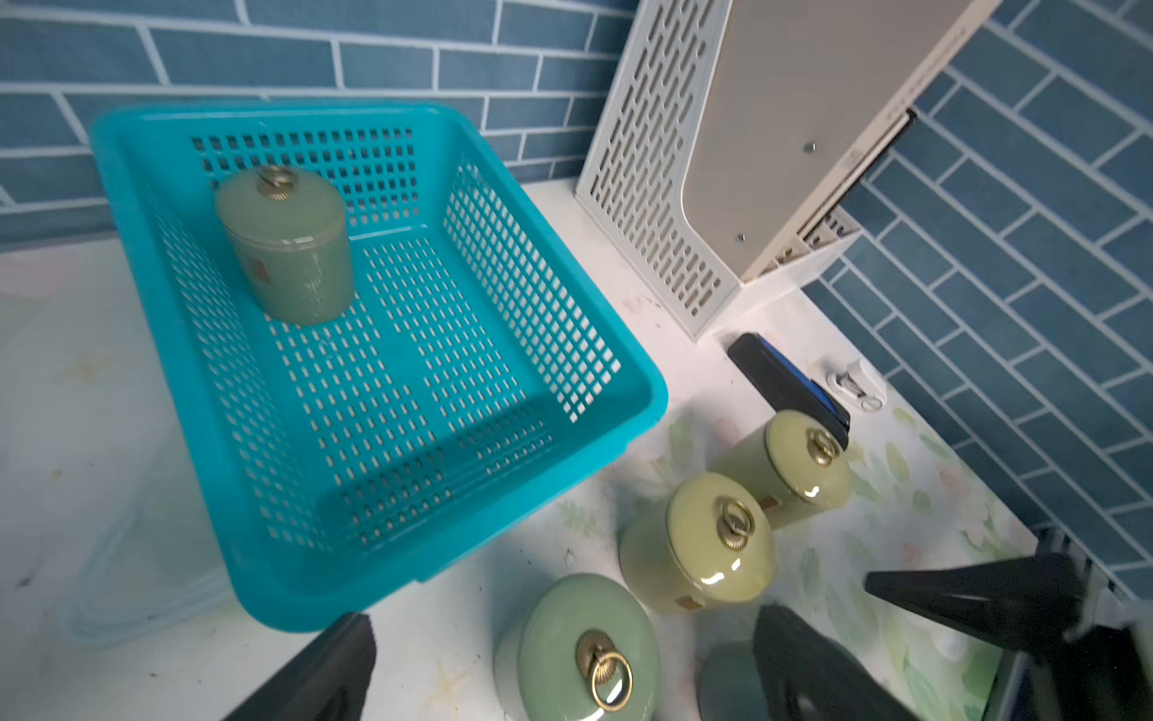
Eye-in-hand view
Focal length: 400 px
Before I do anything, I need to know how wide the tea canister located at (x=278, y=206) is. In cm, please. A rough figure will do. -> 8 cm wide.
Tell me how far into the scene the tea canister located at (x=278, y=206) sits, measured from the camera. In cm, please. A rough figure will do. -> Its depth is about 29 cm.
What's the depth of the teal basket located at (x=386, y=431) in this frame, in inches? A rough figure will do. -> Its depth is about 13 in.
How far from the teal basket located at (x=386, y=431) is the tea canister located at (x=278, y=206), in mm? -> Straight line: 170 mm.
